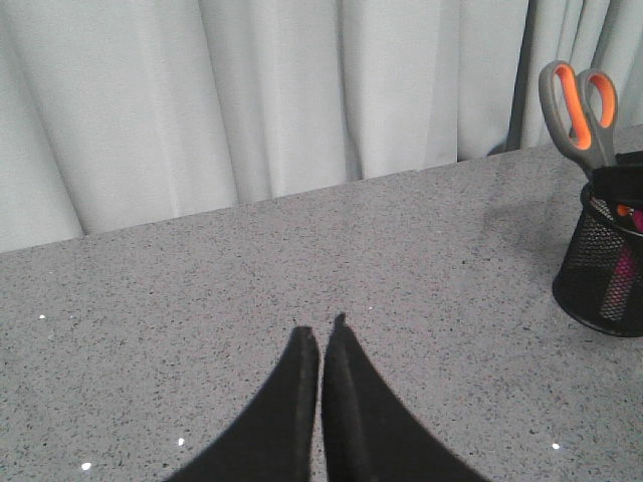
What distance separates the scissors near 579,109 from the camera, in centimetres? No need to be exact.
About 35cm
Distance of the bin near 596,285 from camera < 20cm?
No
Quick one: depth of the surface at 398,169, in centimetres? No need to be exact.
About 61cm
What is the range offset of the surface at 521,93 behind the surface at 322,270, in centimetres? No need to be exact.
About 19cm
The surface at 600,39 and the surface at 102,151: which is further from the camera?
The surface at 600,39
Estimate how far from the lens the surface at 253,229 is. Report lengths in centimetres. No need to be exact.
About 51cm
